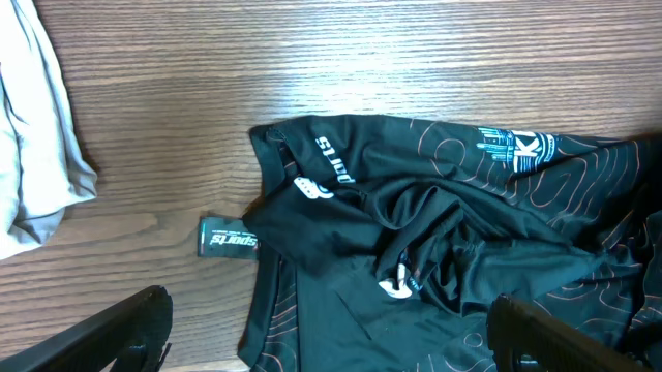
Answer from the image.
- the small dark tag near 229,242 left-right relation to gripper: Left
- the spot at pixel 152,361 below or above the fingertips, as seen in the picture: Below
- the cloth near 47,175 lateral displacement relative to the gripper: Left: 16.1 cm
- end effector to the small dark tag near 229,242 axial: 13.1 cm
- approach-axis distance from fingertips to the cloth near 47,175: 10.1 cm
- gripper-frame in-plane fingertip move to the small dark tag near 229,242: Left: 7.4 cm, down: 7.2 cm
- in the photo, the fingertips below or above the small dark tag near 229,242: Below
